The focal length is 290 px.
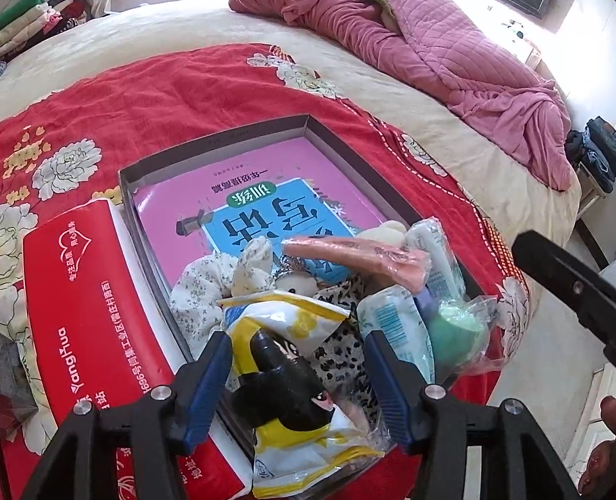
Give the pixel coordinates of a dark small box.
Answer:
(4, 368)

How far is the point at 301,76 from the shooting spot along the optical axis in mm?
437

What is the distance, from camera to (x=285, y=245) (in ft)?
0.614

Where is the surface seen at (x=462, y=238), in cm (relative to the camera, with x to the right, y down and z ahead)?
(17.6, -1.4, 28.9)

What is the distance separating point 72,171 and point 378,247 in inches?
13.51

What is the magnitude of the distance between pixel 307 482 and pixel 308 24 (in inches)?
39.68

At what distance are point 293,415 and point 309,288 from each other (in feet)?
0.297

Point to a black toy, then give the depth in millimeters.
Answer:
[289,379], 106 millimeters

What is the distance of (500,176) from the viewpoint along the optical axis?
0.416 m

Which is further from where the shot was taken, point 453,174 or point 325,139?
point 453,174

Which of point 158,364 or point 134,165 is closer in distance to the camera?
point 158,364

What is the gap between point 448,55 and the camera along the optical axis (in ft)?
1.691

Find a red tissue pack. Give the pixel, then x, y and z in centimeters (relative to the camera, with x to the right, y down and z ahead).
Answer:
[91,333], at (-9.8, 3.7, 9.7)

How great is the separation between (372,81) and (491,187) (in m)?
0.331

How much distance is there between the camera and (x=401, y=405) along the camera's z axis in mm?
71

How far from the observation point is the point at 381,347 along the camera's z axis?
0.098 meters

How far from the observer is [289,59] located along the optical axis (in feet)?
1.618

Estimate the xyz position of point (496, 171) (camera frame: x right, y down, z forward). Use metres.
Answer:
(0.342, -0.146, 0.420)

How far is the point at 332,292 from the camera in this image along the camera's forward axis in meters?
0.163

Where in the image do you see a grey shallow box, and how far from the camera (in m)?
[220,139], 0.268 m

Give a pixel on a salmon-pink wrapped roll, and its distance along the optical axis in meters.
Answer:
(354, 255), 0.173 meters
